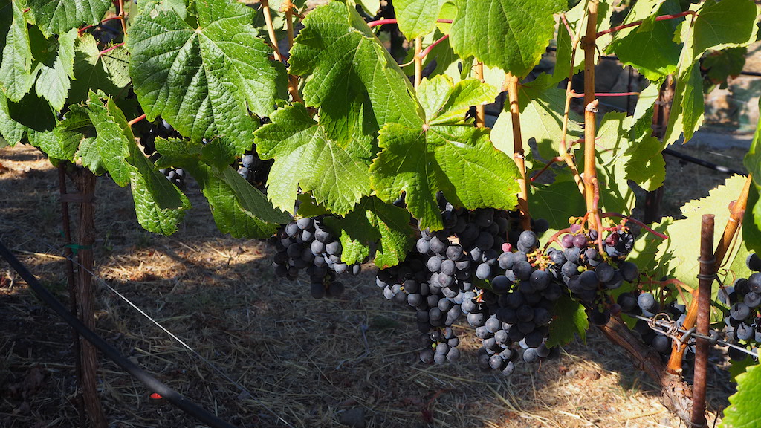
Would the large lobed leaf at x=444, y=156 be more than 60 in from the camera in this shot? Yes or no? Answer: no
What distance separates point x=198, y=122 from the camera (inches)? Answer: The depth is 35.3 in.
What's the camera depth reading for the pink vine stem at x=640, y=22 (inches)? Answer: About 37.0 in.
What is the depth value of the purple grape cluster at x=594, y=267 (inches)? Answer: I'd estimate 34.9 in.
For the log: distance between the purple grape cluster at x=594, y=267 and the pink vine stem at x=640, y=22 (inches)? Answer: It comes to 10.3 in.
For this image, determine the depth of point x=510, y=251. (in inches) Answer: Close to 37.1 in.
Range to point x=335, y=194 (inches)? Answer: Close to 34.8 in.
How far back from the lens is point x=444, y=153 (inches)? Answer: It's 34.1 in away.
